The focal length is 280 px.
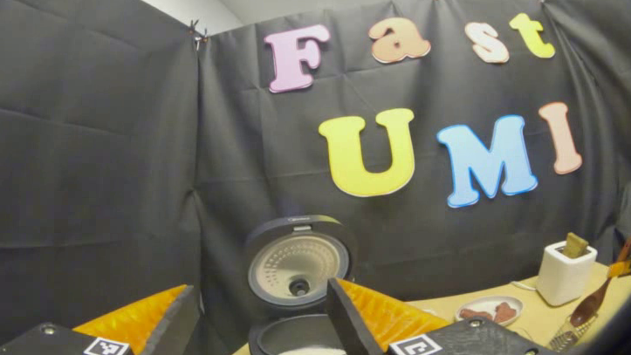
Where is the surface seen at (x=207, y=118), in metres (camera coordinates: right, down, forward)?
(-0.474, -0.293, 1.132)

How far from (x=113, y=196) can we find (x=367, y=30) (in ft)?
4.139

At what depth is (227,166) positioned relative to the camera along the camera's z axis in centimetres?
107.8

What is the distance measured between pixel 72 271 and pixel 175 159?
65.3cm

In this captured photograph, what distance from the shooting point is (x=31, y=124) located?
44.7cm

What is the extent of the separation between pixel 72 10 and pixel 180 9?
4.891 feet

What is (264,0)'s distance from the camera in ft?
8.324

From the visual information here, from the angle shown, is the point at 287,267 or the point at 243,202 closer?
the point at 287,267

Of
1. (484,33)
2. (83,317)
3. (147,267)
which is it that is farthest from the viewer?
(484,33)

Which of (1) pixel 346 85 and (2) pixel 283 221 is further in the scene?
(1) pixel 346 85

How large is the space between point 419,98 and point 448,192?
401 mm

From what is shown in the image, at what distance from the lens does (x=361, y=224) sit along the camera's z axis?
967 millimetres

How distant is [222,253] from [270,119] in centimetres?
64.9

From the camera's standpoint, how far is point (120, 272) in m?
0.689

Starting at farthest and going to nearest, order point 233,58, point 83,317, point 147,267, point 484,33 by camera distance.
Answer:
point 233,58 → point 484,33 → point 147,267 → point 83,317

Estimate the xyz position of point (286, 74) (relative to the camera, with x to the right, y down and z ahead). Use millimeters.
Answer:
(-113, -496, 1106)

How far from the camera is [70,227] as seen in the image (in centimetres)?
55.6

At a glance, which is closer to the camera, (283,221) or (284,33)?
(283,221)

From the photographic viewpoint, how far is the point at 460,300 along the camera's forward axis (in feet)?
2.522

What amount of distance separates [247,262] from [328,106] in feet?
2.457

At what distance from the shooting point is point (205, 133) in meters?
1.122

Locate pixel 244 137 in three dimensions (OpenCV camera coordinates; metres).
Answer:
(-0.285, -0.183, 1.091)

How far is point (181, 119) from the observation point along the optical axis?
1070 mm
